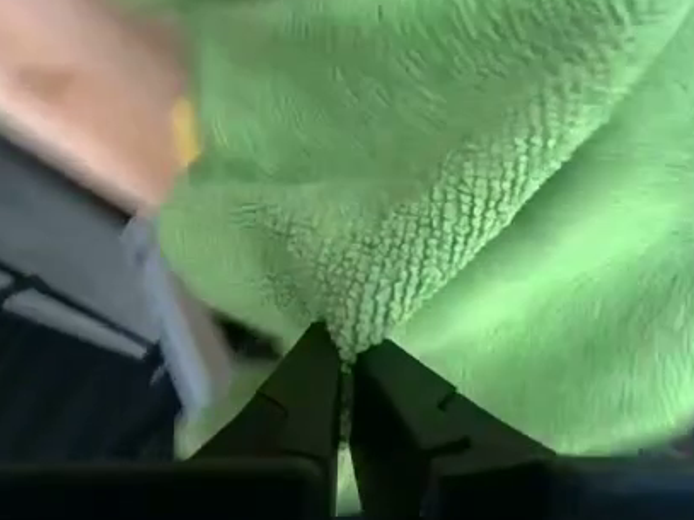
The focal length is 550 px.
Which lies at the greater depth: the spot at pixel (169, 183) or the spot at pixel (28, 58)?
The spot at pixel (169, 183).
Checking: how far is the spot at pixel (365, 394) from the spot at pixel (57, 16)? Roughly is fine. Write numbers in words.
Twenty centimetres.
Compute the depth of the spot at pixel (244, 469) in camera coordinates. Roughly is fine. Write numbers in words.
Three centimetres.
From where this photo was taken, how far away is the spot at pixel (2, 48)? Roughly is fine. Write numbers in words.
Twenty-two centimetres.
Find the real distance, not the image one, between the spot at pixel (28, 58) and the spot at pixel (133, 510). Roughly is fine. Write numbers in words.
Twenty-four centimetres.
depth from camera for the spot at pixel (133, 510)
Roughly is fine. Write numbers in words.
Three centimetres.
